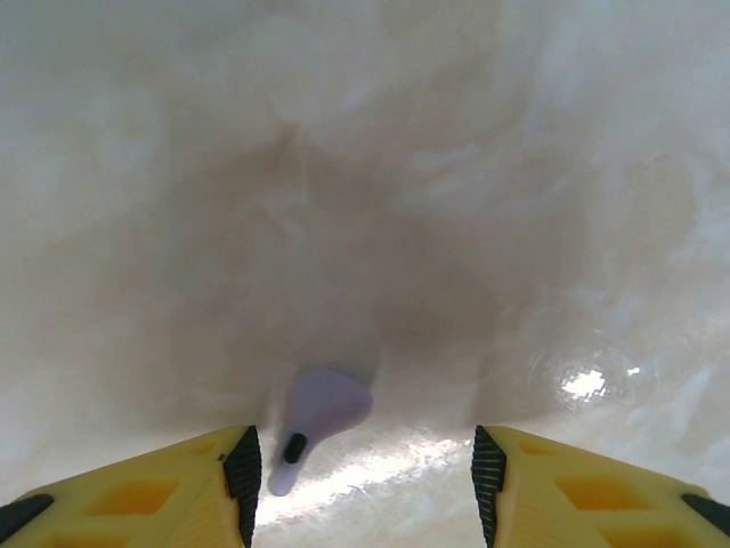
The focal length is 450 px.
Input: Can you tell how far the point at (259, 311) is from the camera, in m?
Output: Around 0.095 m
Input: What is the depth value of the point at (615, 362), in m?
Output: Around 0.099 m
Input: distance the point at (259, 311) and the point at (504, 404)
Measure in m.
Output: Around 0.058 m
